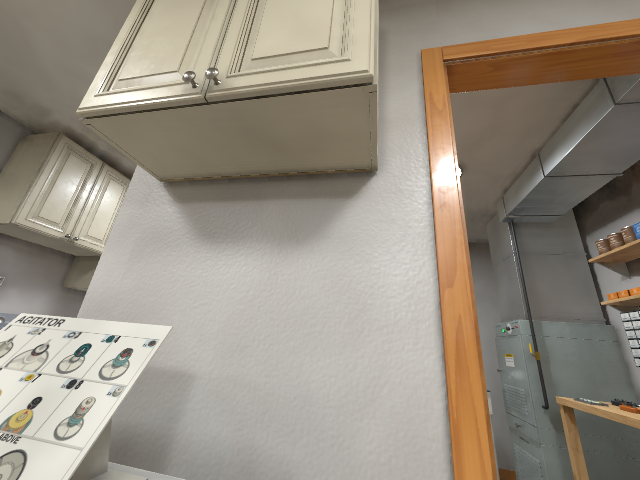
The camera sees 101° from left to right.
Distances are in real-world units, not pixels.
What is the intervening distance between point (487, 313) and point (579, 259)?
1.154 m

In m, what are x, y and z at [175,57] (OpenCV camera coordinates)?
(-0.384, -0.485, 0.704)

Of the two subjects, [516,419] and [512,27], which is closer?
[512,27]

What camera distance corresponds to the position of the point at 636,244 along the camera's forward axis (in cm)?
167.5

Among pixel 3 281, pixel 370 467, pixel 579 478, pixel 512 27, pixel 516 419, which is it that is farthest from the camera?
pixel 516 419

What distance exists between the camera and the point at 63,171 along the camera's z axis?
6.590ft

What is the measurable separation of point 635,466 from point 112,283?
3.214 m

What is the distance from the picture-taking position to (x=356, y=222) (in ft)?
2.543

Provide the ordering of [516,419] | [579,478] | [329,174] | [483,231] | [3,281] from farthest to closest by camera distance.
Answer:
[483,231] > [516,419] > [3,281] > [579,478] > [329,174]

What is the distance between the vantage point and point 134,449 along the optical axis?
0.668 m

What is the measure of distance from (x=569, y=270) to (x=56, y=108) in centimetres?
420.6

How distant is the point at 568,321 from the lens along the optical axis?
7.021ft

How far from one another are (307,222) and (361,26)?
0.494m

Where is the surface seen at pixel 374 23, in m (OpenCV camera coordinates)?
(0.127, -0.506, 0.620)

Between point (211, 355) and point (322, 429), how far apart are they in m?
0.341

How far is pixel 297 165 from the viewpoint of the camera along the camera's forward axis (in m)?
0.834

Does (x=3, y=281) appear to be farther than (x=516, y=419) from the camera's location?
No

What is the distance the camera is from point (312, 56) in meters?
0.604

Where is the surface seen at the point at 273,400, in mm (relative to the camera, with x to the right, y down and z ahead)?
(-113, 391, 645)

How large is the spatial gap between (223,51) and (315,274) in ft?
2.039

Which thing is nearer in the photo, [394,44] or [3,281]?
[394,44]

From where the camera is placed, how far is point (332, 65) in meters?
0.569

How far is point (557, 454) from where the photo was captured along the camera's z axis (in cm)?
185.4
